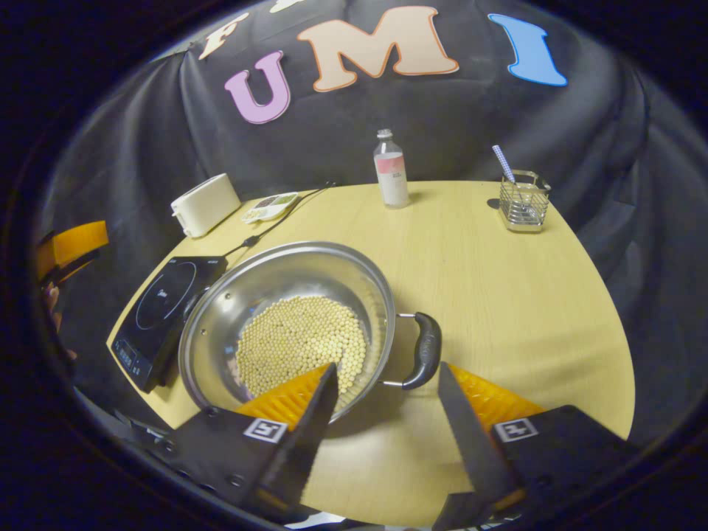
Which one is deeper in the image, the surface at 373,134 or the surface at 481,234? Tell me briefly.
The surface at 373,134 is farther.
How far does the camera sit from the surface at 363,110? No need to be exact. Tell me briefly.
The depth is 505 mm.
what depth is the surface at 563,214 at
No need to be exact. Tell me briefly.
It's roughly 485 mm from the lens.
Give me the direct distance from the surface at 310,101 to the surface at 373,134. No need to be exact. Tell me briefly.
Roughly 227 mm in a straight line.
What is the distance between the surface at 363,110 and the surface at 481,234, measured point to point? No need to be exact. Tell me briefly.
That's roughly 478 mm.
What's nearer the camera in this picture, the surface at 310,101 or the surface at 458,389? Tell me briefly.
That's the surface at 458,389.
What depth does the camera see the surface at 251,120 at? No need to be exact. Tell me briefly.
That's 605 mm.
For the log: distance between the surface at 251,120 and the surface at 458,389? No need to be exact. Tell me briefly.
~911 mm
